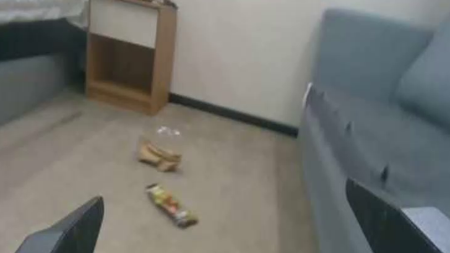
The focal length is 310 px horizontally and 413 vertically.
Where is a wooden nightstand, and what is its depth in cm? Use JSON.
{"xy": [143, 22], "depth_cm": 153.7}
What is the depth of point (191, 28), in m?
1.832
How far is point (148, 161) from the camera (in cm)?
119.0
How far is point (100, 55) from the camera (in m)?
1.761
